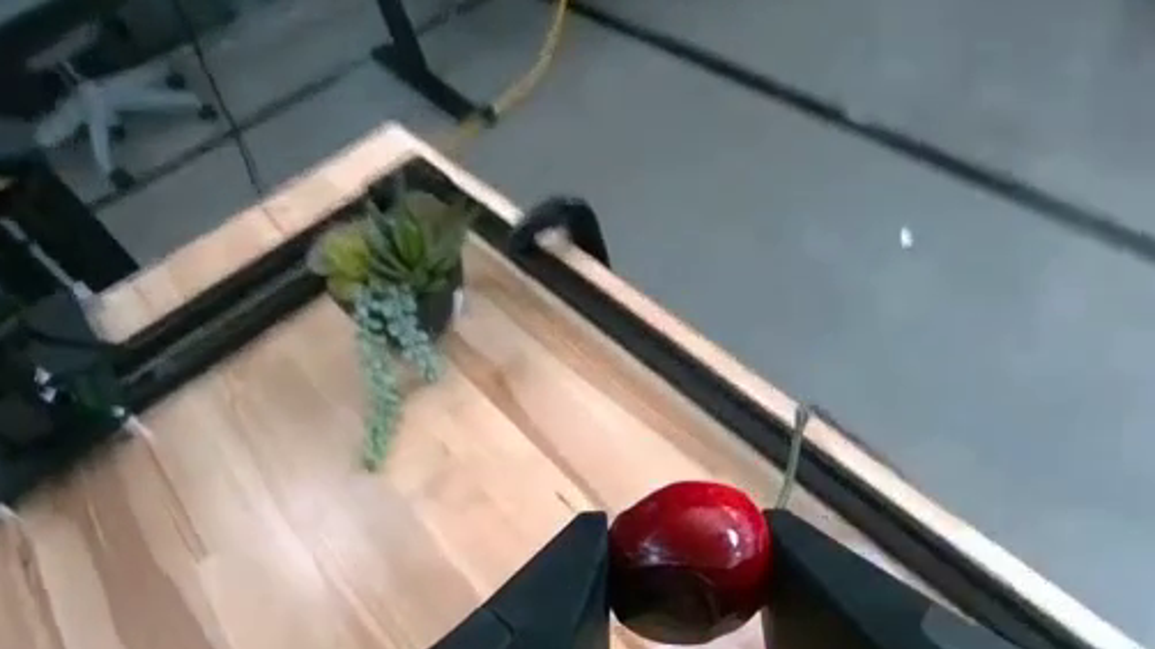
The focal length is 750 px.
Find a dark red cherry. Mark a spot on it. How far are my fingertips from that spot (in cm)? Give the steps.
Where the fingertips would meet: pixel (695, 541), depth ≈ 10.9 cm
Dark red cherry: pixel (686, 555), depth ≈ 9.4 cm
Ahead = object depth - fingertip depth = 9.4 - 10.9 = -1.5 cm
Right of the fingertips ≈ -0.3 cm
Down from the fingertips ≈ -0.1 cm
Total distance = √(ahead² + right² + down²) = √((-1.5)² + (-0.3)² + (-0.1)²) = 1.5 cm
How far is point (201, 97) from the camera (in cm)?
277.6
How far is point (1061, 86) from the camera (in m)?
1.970
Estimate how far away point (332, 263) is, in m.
0.543
